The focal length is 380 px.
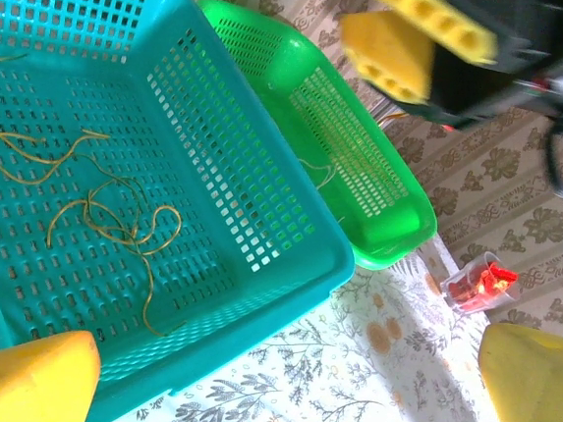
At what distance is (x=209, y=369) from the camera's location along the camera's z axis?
0.620ft

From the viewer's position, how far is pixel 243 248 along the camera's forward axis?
37.2 cm

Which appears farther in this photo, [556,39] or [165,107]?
[165,107]

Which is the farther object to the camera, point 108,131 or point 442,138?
point 442,138

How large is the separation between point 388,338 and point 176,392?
0.356m

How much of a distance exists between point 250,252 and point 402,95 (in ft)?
0.676

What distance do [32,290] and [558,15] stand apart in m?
0.326

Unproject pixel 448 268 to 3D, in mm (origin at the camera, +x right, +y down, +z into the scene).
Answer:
(307, 106, 702)

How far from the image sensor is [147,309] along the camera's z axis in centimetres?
29.3

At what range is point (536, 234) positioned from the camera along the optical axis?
27.47 inches

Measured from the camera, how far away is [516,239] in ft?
2.364

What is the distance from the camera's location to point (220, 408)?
0.954ft

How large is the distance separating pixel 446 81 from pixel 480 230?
0.638 m

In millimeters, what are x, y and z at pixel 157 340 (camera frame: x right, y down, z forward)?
(-88, 92, 271)

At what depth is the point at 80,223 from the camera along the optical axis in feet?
0.978

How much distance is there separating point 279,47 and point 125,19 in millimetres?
256

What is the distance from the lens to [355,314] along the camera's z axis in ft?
1.497

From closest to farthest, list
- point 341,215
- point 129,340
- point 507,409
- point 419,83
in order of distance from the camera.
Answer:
point 507,409, point 419,83, point 129,340, point 341,215

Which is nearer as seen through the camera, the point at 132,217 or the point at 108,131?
the point at 132,217

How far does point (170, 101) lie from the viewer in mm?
411

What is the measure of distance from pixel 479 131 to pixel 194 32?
626 millimetres

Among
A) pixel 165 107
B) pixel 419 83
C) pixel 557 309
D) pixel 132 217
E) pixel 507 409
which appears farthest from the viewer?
pixel 557 309

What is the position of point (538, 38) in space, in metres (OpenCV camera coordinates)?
(0.106, -0.071, 0.155)
